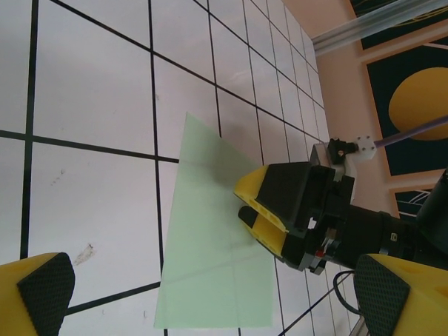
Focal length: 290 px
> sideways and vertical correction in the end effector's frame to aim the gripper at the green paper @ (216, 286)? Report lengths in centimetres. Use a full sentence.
It's 0.4 centimeters to the right and 15.9 centimeters down in the gripper's frame.
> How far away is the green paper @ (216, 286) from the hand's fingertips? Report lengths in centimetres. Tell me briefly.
Approximately 20.3 centimeters.
